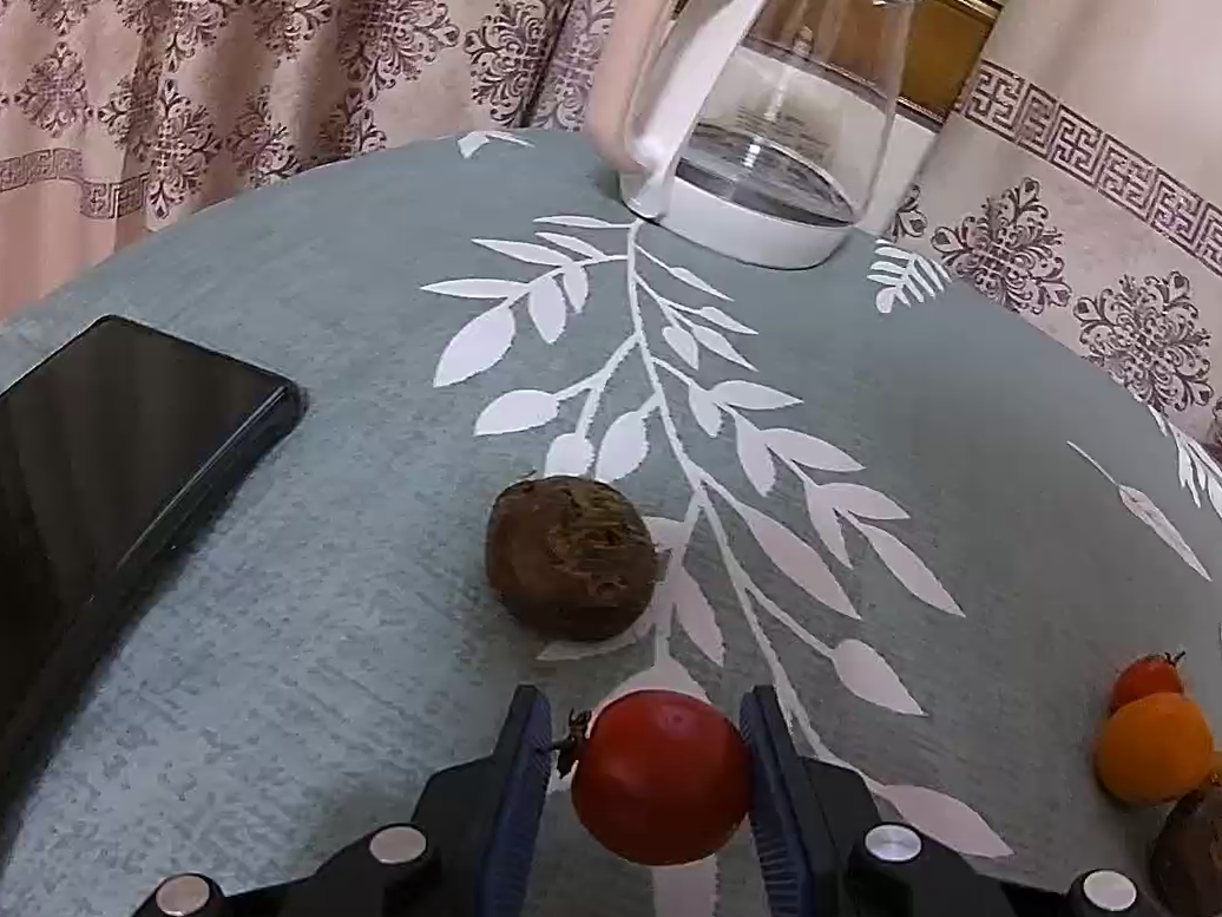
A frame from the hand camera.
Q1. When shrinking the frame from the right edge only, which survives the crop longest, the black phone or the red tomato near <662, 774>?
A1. the black phone

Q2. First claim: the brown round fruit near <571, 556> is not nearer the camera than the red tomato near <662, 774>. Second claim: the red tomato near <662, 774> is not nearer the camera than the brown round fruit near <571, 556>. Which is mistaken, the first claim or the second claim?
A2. the second claim

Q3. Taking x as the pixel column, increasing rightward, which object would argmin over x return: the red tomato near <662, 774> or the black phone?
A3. the black phone

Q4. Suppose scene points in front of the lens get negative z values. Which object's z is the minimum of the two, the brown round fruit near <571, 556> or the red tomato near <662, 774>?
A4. the brown round fruit

